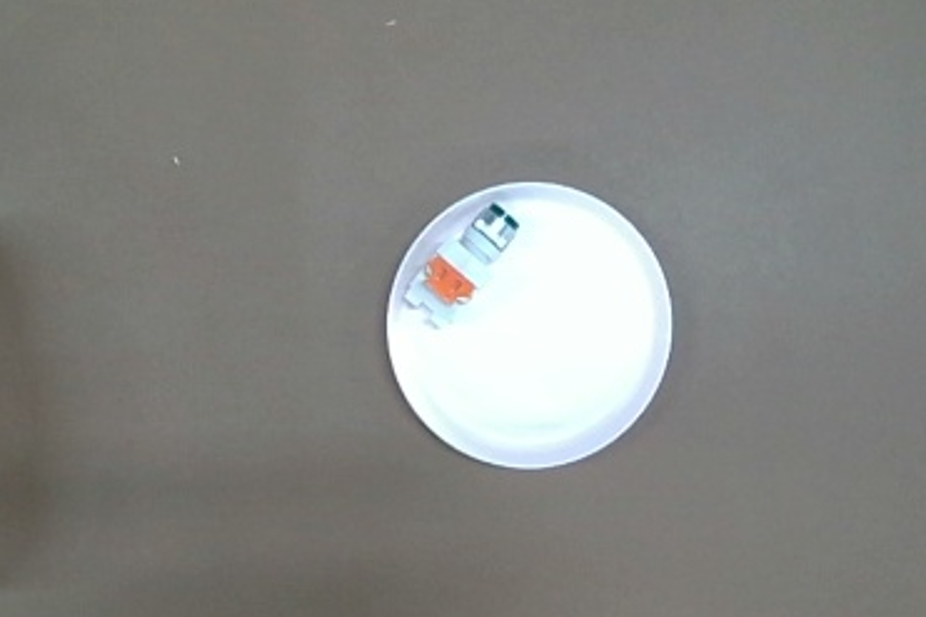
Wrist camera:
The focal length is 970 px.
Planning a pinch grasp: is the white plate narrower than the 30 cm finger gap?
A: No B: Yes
B: Yes

